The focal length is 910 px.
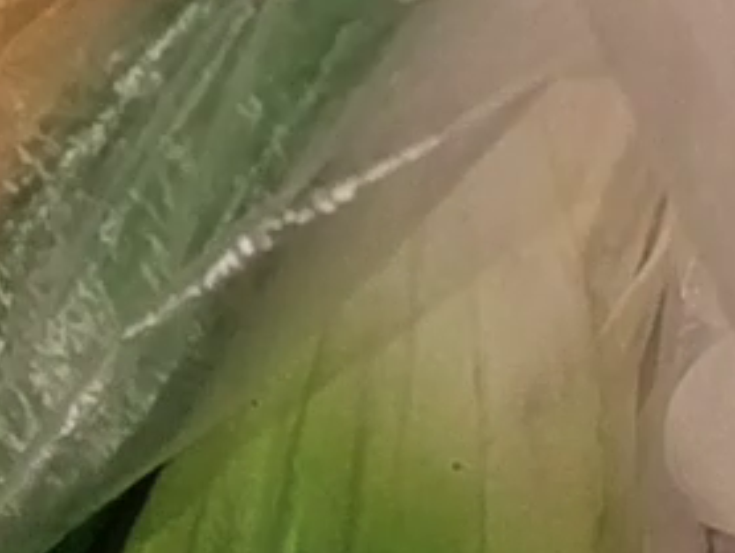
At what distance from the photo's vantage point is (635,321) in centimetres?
14.0

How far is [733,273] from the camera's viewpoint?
14.1cm

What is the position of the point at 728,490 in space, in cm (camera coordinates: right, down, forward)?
(5.5, 3.4, 13.1)

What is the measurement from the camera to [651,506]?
0.132 meters

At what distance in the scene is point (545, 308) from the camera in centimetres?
9.7

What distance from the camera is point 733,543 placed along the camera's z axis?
12.8 cm

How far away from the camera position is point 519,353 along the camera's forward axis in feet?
0.307

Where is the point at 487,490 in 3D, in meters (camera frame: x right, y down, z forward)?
(0.012, 0.021, 0.088)

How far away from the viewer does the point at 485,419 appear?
0.090 m

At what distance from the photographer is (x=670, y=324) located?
0.460 feet

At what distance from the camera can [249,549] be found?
3.50 inches
